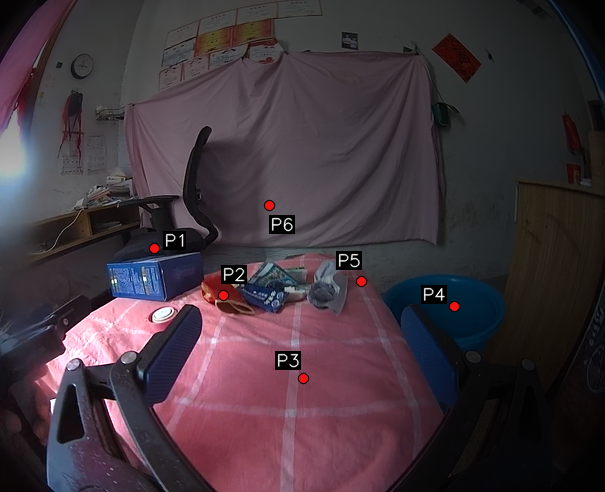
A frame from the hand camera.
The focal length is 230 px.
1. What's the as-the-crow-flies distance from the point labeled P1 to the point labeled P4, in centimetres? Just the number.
102.1
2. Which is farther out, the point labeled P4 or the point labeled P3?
point labeled P4
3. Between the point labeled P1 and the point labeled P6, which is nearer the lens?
point labeled P1
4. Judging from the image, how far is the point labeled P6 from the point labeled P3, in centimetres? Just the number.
108.2
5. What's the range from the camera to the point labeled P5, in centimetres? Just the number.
40.8
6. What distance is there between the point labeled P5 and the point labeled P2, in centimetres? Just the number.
24.2
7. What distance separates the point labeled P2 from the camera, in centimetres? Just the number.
30.0
